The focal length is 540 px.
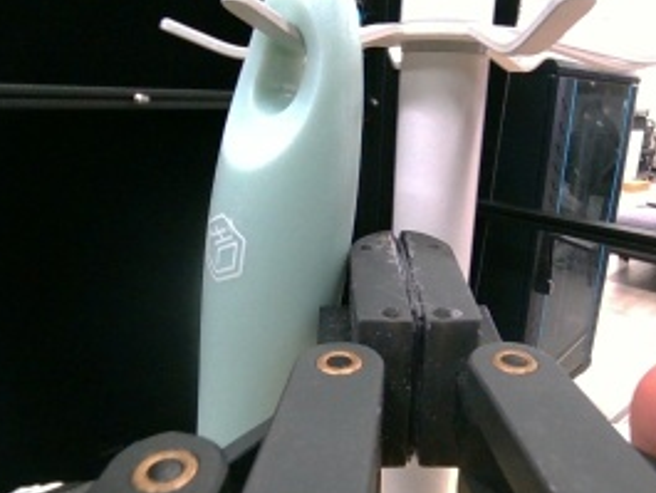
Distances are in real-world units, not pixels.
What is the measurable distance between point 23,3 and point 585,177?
4.878 ft

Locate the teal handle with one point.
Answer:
(276, 214)

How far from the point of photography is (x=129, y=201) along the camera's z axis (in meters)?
1.125

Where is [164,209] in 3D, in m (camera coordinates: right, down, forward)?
(-0.345, -0.078, 1.173)

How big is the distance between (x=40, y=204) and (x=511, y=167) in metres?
1.108

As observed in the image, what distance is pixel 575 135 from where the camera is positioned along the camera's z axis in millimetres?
1505

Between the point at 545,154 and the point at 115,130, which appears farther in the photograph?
the point at 545,154

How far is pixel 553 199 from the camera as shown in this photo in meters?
1.472

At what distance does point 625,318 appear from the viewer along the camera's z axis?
2.624 m

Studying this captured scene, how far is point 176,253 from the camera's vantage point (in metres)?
1.219

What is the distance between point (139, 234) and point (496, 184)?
3.014ft

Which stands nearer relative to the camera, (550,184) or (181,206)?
(181,206)

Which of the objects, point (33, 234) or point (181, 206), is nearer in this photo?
point (33, 234)

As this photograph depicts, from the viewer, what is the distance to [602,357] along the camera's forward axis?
7.296 feet

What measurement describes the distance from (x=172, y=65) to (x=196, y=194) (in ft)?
0.889

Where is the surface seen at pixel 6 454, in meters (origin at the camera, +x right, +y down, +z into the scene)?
(-0.649, 0.422, 1.116)

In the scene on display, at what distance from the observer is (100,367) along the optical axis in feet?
3.874

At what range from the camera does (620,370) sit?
2113mm
